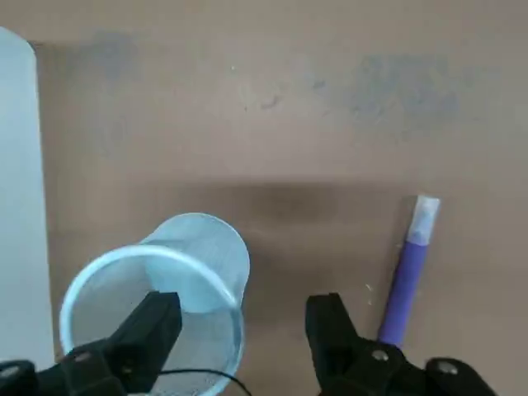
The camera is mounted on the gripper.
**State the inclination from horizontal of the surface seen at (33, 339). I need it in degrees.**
85°

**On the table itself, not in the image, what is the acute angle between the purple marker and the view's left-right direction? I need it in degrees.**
79°

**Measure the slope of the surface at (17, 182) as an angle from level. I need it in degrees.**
66°

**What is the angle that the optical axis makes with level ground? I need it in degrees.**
81°

